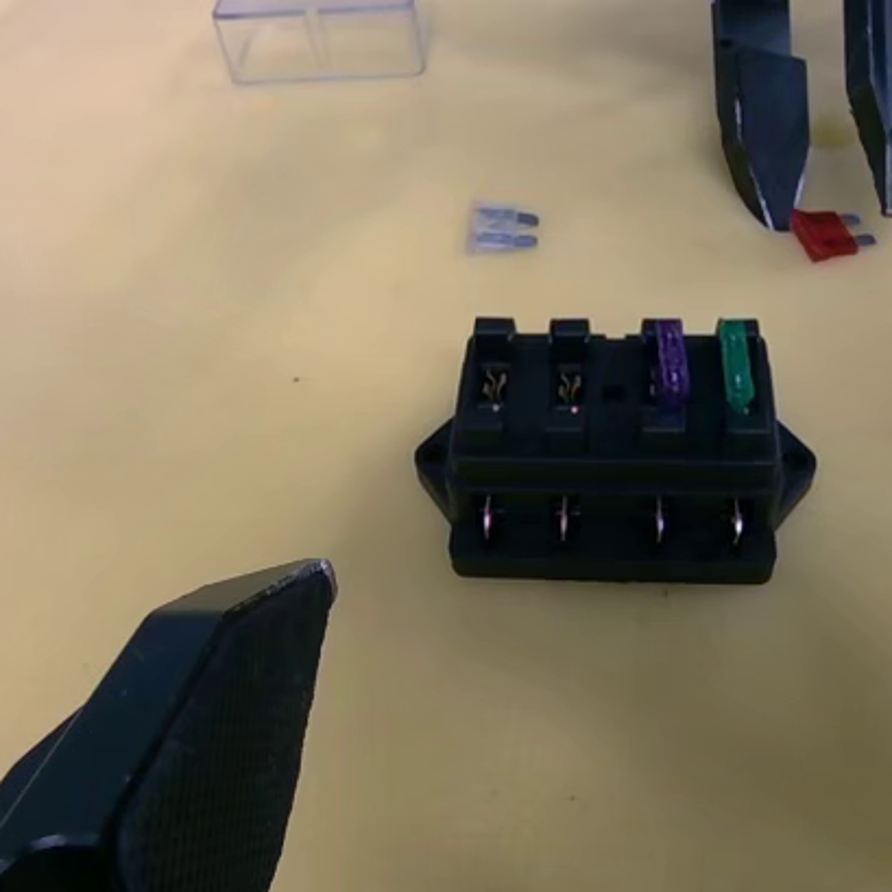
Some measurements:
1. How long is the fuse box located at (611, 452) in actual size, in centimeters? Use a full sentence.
Based on the photo, the length of the fuse box located at (611, 452) is estimated at 8.4 centimeters.
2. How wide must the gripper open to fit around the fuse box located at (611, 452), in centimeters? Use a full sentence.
Width-wise, the fuse box located at (611, 452) comes in at 4.9 centimeters.
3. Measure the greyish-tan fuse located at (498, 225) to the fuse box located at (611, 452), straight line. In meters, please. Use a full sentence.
Measured in 3D, the distance from the greyish-tan fuse located at (498, 225) to the fuse box located at (611, 452) is 0.110 meters.
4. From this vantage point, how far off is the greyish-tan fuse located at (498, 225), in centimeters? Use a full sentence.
From the lens, the greyish-tan fuse located at (498, 225) is about 24.0 centimeters away.
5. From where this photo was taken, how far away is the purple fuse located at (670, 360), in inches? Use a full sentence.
Along the camera's viewing axis, the purple fuse located at (670, 360) is 6.3 inches out.
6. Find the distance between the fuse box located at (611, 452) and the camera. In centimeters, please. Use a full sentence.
The depth of the fuse box located at (611, 452) is 16.0 centimeters.
